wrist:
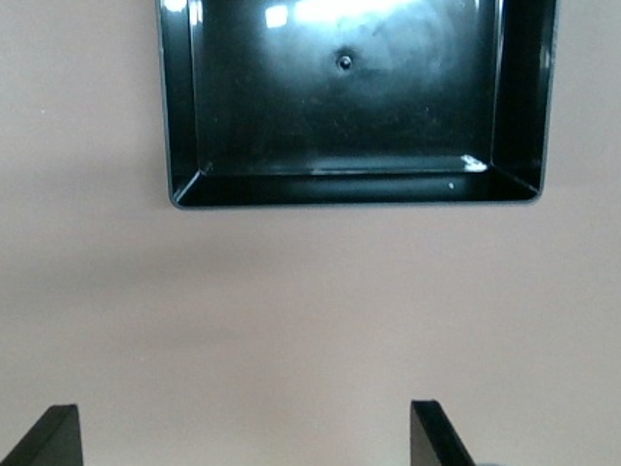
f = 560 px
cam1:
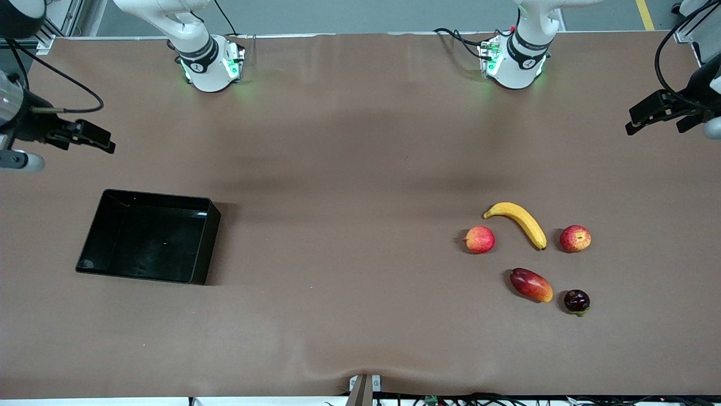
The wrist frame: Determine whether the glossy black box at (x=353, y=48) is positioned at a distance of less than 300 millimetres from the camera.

no

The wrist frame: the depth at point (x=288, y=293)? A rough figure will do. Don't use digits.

six hundred sixteen millimetres

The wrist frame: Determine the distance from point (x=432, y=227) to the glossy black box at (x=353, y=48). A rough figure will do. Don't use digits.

two hundred three millimetres

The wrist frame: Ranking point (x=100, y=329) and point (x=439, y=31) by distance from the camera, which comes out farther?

point (x=100, y=329)

